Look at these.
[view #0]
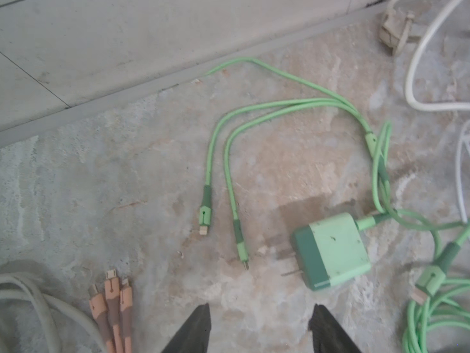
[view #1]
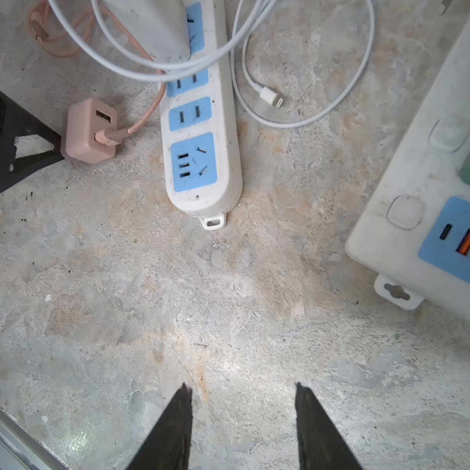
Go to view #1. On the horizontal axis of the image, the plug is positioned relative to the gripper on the left.
